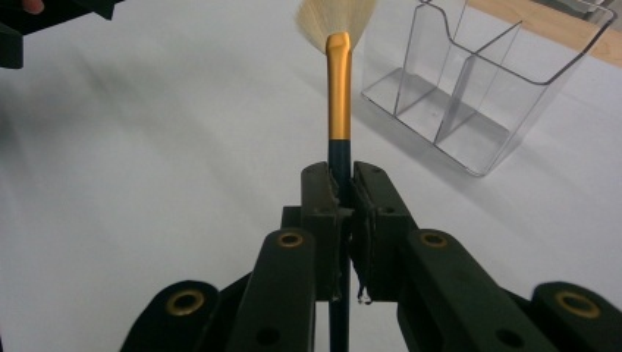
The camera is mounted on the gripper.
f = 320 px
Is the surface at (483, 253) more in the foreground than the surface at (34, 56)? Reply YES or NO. YES
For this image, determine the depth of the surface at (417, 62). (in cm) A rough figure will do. Along the camera's viewing axis, the surface at (417, 62) is 22 centimetres out.
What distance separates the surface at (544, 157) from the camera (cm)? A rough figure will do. The distance between the lens and the surface at (544, 157) is 24 centimetres.
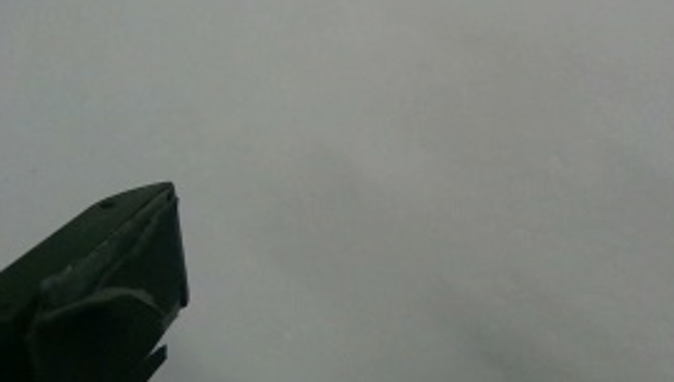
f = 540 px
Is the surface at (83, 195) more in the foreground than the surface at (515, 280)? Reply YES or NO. NO
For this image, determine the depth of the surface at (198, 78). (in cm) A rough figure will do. Along the camera's viewing axis, the surface at (198, 78) is 22 centimetres out.
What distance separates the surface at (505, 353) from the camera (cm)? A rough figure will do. The distance between the lens and the surface at (505, 353) is 15 centimetres.
